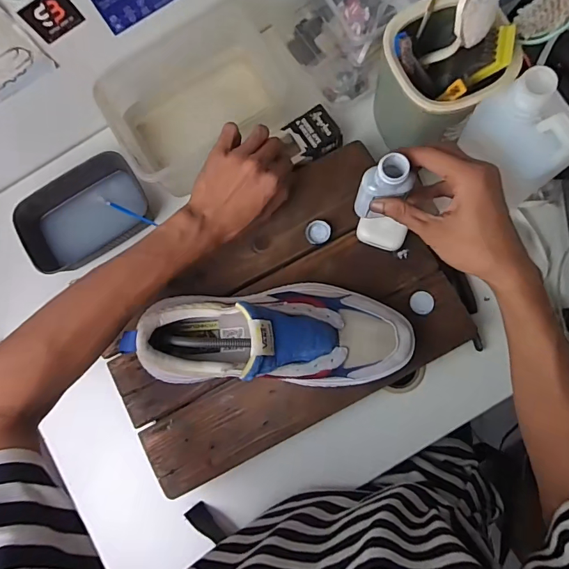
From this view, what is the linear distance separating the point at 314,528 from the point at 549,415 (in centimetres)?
24.7

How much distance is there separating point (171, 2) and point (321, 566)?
606mm

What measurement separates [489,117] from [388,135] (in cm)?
17.1

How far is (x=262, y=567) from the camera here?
35.1 cm

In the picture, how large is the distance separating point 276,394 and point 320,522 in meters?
0.141

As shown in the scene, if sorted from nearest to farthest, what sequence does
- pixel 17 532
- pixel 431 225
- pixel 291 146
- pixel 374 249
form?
pixel 17 532
pixel 431 225
pixel 374 249
pixel 291 146

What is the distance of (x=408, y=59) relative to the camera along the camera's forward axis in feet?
1.407

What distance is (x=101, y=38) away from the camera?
488 millimetres

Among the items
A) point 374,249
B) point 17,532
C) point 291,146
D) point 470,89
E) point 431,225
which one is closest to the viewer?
point 17,532

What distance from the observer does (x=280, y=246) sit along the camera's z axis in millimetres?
525

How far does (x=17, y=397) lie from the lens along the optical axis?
13.25 inches

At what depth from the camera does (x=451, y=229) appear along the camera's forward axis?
0.368m

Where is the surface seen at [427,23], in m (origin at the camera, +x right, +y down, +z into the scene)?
(0.152, -0.277, 0.450)

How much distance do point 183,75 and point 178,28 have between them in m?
0.059

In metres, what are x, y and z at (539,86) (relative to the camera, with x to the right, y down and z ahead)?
(0.209, -0.162, 0.346)

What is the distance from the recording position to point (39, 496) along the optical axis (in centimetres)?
30.7

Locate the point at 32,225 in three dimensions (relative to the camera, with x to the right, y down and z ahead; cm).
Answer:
(-33.5, -7.9, 56.2)

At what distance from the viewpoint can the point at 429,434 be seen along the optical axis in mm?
527

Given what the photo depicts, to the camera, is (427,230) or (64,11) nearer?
(427,230)

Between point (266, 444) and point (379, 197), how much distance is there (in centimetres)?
31.2

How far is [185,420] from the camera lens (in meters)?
0.507

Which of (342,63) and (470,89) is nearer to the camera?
(470,89)

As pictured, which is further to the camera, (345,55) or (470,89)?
(345,55)
